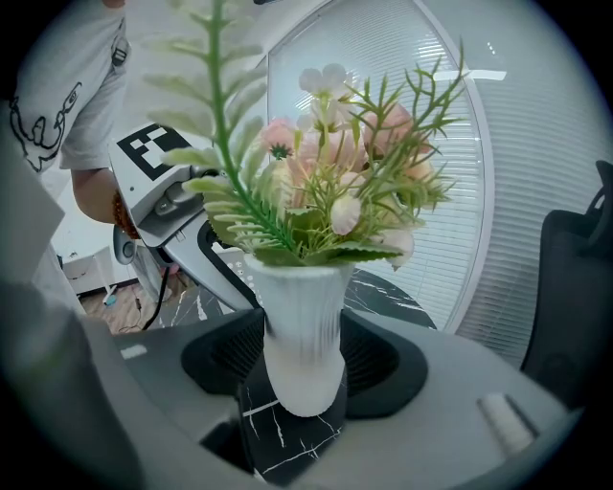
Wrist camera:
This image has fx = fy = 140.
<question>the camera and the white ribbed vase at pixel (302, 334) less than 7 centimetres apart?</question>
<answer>No</answer>
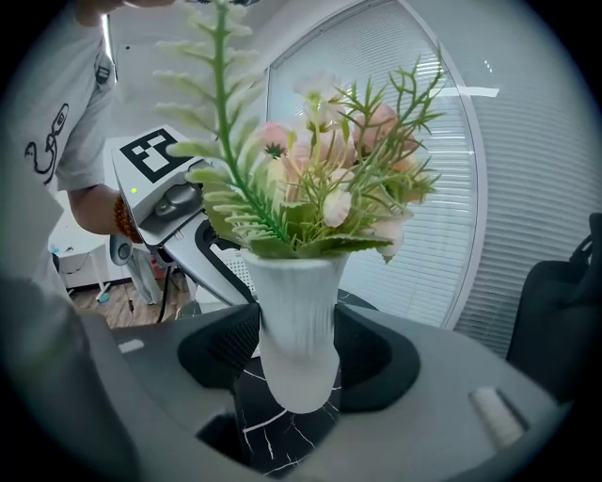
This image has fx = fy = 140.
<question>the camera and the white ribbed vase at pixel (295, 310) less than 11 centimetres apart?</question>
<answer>Yes</answer>
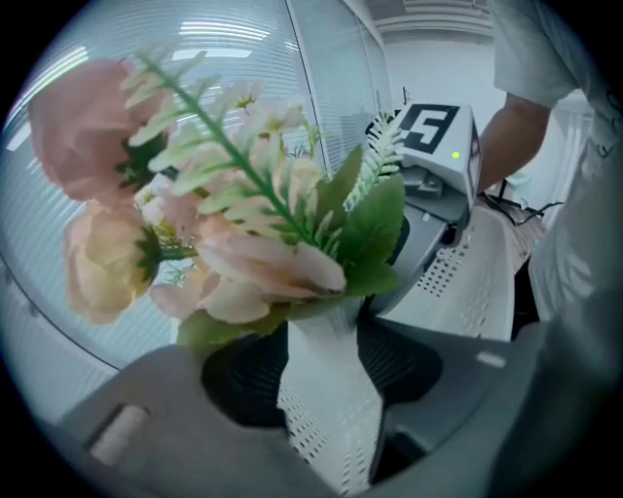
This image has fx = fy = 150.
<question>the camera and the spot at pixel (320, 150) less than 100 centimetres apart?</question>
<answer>Yes</answer>
